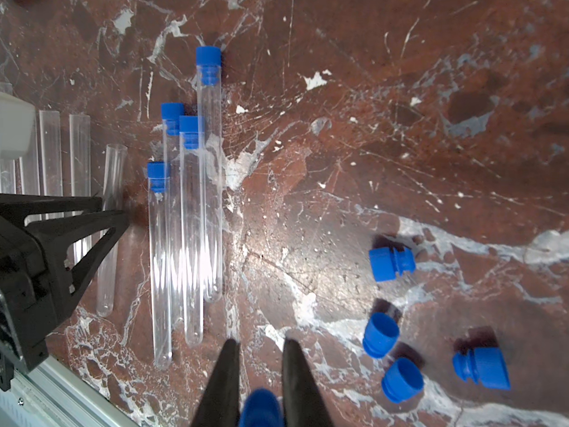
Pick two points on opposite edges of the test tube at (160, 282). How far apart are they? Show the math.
Actual size ≈ 16.7 cm
Opposite edges: (156, 162), (163, 368)
Size in the image = √((163 - 156)² + (368 - 162)²) = 206 px
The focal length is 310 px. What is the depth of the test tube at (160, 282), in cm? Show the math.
Depth = focal length · actual size / size in the image = 310 · 16.7 / 206 = 25.1 cm
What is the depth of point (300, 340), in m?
0.198
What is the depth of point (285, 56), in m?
0.177
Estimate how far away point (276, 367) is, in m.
0.210
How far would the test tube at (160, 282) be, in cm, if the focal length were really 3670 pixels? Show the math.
Depth = focal length · actual size / size in the image = 3670 · 16.7 / 206 = 297.5 cm
